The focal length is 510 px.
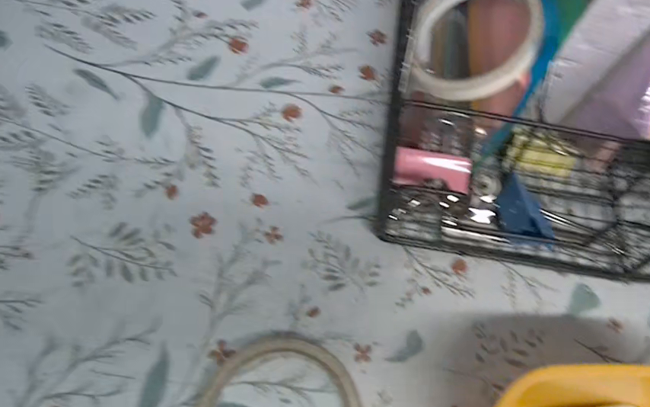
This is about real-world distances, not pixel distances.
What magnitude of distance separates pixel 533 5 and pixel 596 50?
0.152 ft

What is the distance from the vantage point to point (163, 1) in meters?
0.434

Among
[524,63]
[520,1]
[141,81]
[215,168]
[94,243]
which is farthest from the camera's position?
[141,81]

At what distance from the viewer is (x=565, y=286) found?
0.343 m

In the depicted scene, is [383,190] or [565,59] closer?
[565,59]

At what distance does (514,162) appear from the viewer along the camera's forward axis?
35.2cm

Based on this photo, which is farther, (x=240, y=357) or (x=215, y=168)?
(x=215, y=168)

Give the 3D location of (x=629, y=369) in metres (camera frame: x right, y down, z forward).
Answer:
(0.161, 0.082, 0.254)

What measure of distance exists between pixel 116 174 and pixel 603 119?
0.321 meters

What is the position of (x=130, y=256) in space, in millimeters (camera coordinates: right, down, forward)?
(-117, 30, 336)

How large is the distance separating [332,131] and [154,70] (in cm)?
14.0

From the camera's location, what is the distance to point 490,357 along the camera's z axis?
12.56 inches

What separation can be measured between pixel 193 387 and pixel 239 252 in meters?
0.079

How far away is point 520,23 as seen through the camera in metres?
0.324

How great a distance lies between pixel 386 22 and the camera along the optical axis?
443 mm

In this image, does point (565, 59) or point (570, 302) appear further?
point (570, 302)

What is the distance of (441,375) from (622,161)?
229 millimetres

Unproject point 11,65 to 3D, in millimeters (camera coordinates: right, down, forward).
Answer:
(-219, -93, 395)

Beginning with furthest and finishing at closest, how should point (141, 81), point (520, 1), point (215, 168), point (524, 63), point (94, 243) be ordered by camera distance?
1. point (141, 81)
2. point (215, 168)
3. point (94, 243)
4. point (520, 1)
5. point (524, 63)

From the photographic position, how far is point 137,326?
317mm

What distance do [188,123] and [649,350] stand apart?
35.4 cm

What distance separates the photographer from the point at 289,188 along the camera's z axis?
364 millimetres

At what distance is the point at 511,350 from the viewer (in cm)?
32.1
